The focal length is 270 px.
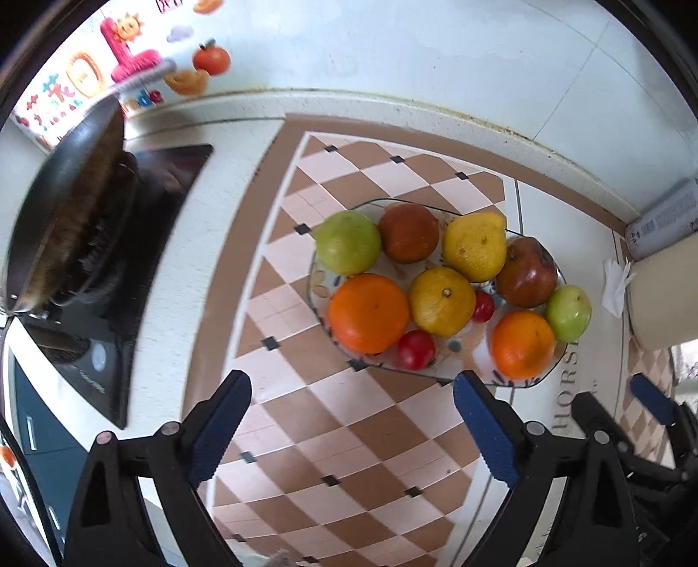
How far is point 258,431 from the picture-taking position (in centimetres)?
22.3

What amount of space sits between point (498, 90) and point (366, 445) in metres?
0.412

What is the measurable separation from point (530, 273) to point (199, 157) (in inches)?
16.65

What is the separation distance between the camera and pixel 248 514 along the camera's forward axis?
198 millimetres

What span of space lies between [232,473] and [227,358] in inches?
4.85

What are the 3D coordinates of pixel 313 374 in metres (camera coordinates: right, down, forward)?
(-0.034, 0.071, 0.237)

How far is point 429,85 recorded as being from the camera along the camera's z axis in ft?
0.778

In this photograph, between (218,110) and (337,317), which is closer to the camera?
(337,317)

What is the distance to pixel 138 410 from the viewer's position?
22.2 centimetres

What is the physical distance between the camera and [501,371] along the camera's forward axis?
209 mm

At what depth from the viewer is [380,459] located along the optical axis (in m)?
0.217

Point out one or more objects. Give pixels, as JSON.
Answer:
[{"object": "dark round frying pan", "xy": [66, 210]}]

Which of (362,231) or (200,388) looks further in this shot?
(200,388)

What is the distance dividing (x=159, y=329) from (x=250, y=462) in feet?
0.576

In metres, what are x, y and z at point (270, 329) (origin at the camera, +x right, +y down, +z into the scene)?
(-0.077, 0.031, 0.246)

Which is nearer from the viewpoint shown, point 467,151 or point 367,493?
point 367,493

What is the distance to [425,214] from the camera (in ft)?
0.696

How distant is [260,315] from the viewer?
24.9 cm
